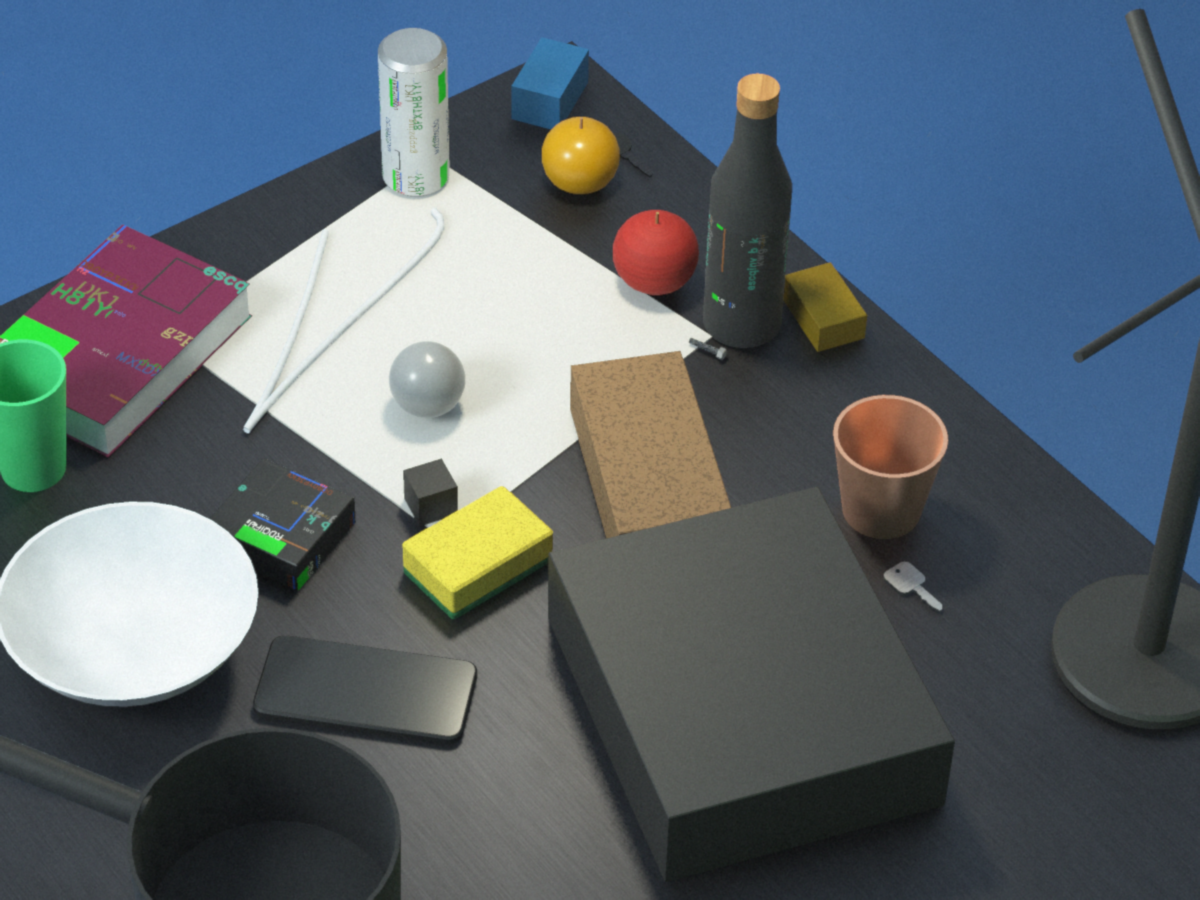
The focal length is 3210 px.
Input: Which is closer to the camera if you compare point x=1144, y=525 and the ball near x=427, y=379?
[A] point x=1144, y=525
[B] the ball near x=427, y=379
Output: B
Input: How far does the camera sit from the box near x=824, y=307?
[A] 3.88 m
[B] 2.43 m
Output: B
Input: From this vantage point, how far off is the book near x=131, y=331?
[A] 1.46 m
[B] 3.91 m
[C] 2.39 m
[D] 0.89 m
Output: C
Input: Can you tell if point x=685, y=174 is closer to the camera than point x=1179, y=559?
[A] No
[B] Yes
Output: A
